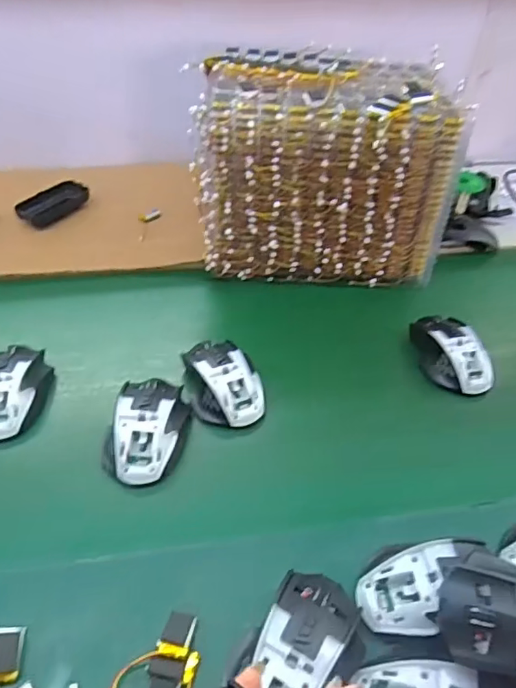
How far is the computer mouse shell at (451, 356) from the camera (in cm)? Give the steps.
Endpoints: (410, 323), (492, 387)
Actual size ~ 12.0 cm
Size in pixels = sqrt((492 - 410)**2 + (387 - 323)**2) = 104 px
Focal length ~ 520 px
Distance = focal length * actual size / size in pixels = 520 * 12.0 / 104 = 60.0 cm
